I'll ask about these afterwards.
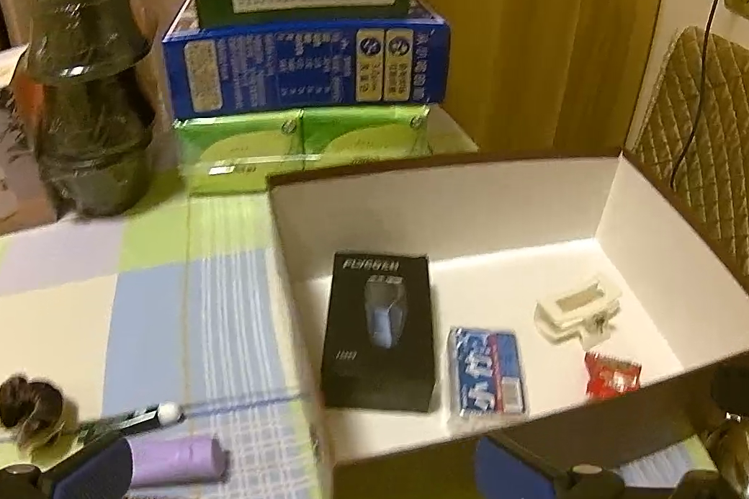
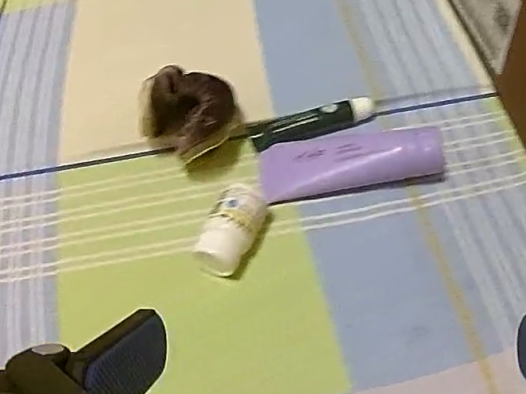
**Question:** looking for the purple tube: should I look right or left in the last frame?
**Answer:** Right.

